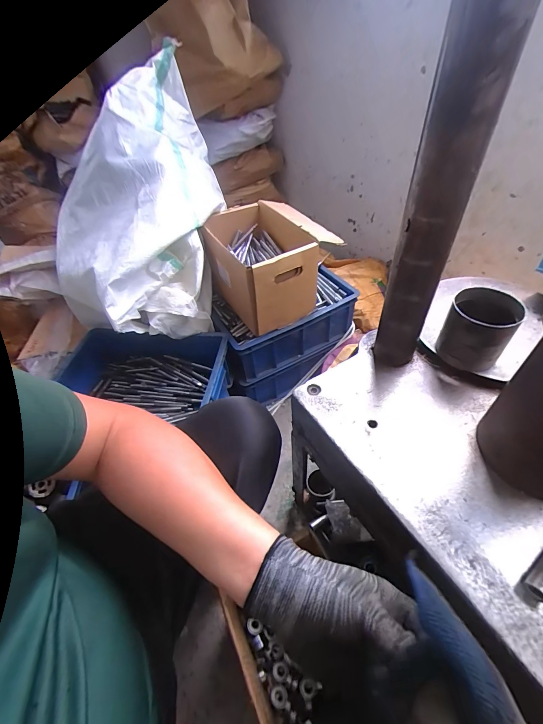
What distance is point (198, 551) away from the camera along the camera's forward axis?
1.004 feet

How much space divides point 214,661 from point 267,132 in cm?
163.6

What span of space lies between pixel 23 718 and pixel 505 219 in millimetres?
1146

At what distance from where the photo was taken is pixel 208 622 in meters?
0.665

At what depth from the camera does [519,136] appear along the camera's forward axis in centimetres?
73.3

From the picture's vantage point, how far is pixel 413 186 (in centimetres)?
35.7

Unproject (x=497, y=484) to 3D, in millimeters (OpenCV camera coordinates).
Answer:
(272, 148, 390)

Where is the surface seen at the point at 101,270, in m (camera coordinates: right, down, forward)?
(-0.346, -0.185, 0.658)

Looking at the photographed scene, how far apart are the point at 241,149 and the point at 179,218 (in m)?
0.708

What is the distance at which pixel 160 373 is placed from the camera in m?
0.869

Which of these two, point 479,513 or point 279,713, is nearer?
point 479,513

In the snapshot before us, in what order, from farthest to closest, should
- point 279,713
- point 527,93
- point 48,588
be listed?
1. point 527,93
2. point 279,713
3. point 48,588

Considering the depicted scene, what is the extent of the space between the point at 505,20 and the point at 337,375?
0.399 meters

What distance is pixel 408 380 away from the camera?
1.659 feet

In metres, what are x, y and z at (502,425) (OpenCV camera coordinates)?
(0.271, 0.074, 0.379)

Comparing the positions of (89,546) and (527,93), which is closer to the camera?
(89,546)

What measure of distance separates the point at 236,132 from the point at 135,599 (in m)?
1.374

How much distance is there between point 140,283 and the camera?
69.8 centimetres

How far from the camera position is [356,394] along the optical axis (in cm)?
49.2

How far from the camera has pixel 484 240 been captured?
0.888 metres

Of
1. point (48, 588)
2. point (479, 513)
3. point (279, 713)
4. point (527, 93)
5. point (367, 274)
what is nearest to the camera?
point (48, 588)

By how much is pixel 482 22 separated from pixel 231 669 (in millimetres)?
961

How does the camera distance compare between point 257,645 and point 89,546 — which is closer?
point 89,546
